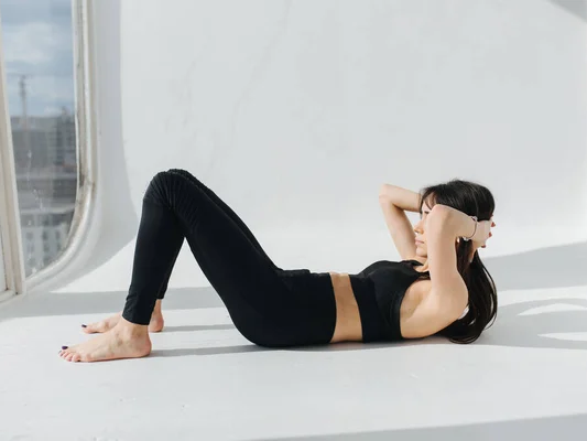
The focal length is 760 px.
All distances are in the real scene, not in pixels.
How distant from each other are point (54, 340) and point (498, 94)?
8.99 ft

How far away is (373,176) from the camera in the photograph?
13.1 ft

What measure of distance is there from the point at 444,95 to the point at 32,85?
81.7 inches

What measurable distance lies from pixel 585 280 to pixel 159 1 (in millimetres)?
2620

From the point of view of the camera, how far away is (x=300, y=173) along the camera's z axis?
4023 mm

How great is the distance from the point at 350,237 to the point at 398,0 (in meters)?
1.31

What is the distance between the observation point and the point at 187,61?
408cm

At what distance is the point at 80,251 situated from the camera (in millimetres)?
3563

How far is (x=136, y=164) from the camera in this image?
4025 mm

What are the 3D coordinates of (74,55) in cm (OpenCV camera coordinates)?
(-116, -87, 401)

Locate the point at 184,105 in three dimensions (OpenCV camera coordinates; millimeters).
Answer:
(-586, -618, 4060)

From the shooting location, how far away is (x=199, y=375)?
5.92 feet

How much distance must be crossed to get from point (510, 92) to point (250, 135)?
140 centimetres

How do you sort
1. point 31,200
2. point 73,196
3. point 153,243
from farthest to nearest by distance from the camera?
1. point 73,196
2. point 31,200
3. point 153,243

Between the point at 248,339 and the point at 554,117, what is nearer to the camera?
the point at 248,339

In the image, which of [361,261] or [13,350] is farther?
[361,261]

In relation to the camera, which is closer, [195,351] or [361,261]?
[195,351]

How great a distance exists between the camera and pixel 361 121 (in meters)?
4.03

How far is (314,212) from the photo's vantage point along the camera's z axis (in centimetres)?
398

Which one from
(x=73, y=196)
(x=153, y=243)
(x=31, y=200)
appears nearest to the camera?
(x=153, y=243)

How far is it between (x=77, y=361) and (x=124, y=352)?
123 mm

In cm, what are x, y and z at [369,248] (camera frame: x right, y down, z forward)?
(36, 13, 357)

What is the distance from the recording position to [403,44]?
13.2 ft
